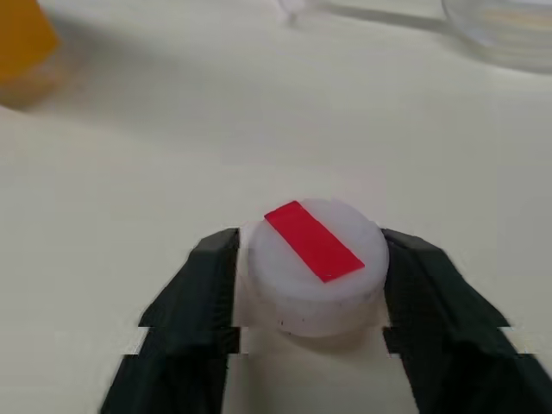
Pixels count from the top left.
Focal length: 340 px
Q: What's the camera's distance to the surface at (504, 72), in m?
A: roughly 0.180 m
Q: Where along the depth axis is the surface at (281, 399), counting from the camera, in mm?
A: roughly 87 mm
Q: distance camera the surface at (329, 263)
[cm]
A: roughly 8.6 cm
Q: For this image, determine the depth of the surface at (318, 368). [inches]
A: roughly 3.6 in
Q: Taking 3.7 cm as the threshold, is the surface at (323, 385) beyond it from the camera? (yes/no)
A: yes
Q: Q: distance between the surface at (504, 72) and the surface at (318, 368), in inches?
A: roughly 7.3 in
